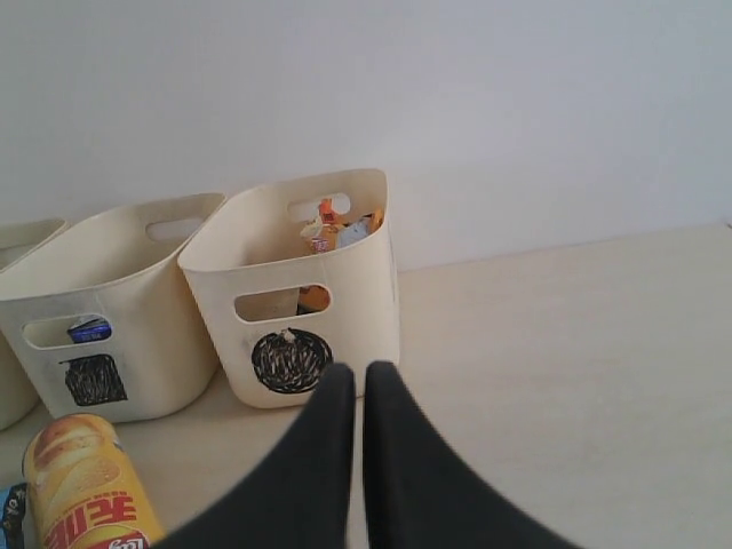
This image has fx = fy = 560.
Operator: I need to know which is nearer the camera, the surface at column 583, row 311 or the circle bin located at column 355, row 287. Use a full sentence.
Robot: Of the surface at column 583, row 311 and the circle bin located at column 355, row 287, the lower depth value goes to the circle bin located at column 355, row 287.
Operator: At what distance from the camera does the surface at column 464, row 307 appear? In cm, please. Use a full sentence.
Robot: The camera is separated from the surface at column 464, row 307 by 60.7 cm.
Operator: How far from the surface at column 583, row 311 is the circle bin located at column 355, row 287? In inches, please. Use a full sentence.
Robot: From the circle bin located at column 355, row 287 to the surface at column 583, row 311 it is 9.9 in.
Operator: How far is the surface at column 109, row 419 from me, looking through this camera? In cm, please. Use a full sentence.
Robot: The surface at column 109, row 419 lies at roughly 51.3 cm from the camera.
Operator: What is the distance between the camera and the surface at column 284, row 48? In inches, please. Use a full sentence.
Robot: Seen from the camera, the surface at column 284, row 48 lies at a depth of 23.5 in.
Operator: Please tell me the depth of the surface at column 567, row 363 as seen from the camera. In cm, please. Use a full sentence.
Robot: The z-distance from the camera to the surface at column 567, row 363 is 48.5 cm.
